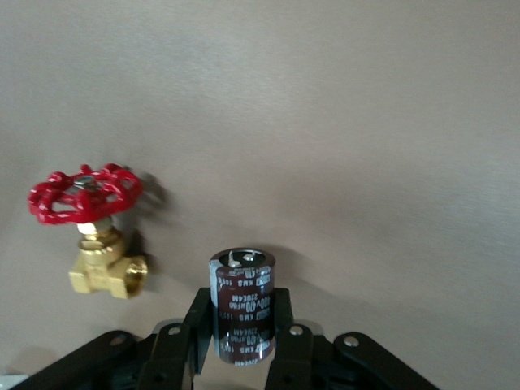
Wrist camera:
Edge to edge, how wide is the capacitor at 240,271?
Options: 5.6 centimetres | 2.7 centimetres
2.7 centimetres
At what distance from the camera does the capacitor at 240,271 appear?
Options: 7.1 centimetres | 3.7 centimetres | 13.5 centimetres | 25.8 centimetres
13.5 centimetres
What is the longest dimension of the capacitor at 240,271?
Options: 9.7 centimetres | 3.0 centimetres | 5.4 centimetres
5.4 centimetres
